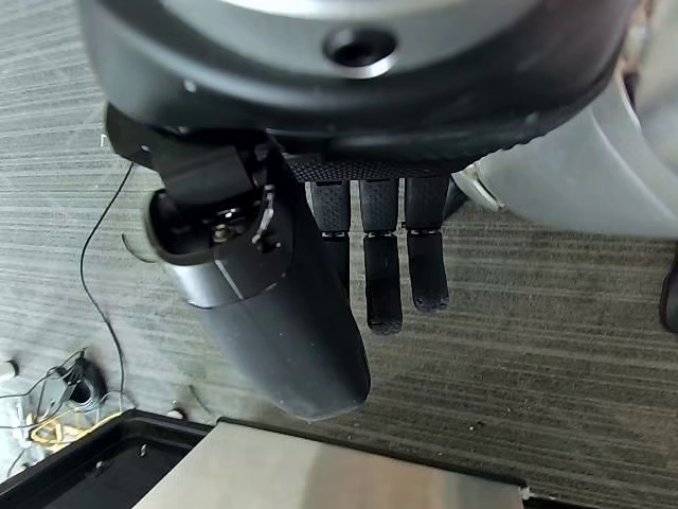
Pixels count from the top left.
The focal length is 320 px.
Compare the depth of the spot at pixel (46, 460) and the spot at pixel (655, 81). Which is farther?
spot at pixel (46, 460)
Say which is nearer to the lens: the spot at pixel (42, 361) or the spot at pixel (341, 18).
spot at pixel (341, 18)
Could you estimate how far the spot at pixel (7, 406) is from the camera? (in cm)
109
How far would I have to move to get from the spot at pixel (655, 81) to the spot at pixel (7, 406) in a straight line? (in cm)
169
